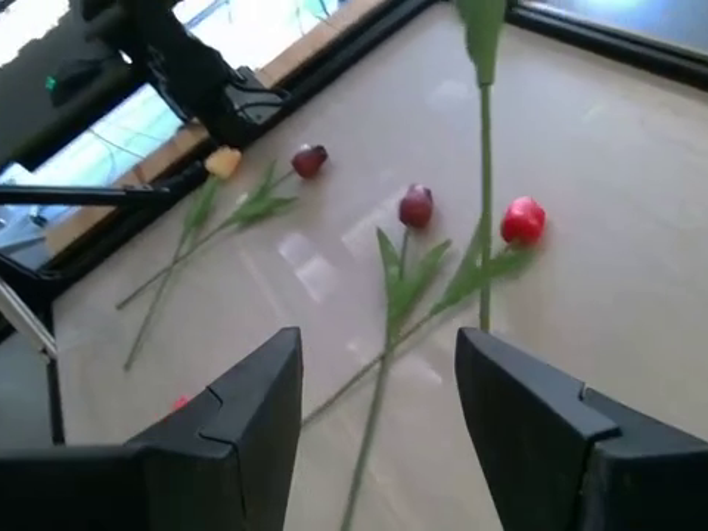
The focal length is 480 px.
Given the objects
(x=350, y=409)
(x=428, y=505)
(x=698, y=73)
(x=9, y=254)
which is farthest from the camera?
(x=9, y=254)

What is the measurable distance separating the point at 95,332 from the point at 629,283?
597mm

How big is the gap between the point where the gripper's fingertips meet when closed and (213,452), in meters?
0.059

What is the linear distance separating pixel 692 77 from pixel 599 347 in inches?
11.44

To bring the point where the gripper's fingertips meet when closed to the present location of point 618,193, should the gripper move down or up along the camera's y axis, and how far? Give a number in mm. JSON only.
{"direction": "up", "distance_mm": 81}

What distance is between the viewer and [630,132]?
1.484ft

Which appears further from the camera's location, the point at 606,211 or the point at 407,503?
the point at 606,211

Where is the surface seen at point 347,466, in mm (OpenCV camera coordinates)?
(-6, 162, 383)

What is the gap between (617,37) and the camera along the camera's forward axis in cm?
51.3

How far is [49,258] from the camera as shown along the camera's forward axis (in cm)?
72.0

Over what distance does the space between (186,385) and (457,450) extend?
0.945 feet

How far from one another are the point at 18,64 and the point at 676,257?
4.956 feet

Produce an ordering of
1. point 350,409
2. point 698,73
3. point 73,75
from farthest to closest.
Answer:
point 73,75 → point 698,73 → point 350,409

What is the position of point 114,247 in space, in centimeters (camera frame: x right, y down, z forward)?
(-34.9, -2.7, 68.4)

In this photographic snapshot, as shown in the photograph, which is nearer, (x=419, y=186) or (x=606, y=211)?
(x=606, y=211)

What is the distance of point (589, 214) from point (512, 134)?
0.132m

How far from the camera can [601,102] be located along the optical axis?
19.06 inches

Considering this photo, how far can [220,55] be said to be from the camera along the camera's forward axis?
1.961 feet

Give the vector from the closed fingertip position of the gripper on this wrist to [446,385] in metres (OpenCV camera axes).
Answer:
(0.066, 0.079, 0.279)

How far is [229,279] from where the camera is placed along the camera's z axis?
55.6 cm

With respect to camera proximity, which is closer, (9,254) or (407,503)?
(407,503)

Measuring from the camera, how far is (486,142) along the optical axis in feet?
1.691

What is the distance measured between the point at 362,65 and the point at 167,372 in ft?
1.621

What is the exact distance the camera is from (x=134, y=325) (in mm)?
579

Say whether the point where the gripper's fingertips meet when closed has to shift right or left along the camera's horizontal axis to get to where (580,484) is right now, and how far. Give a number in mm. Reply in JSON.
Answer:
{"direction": "right", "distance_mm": 21}

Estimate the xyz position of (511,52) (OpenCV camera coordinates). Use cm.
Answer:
(19.1, -25.9, 58.1)

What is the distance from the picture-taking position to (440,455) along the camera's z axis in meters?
0.361
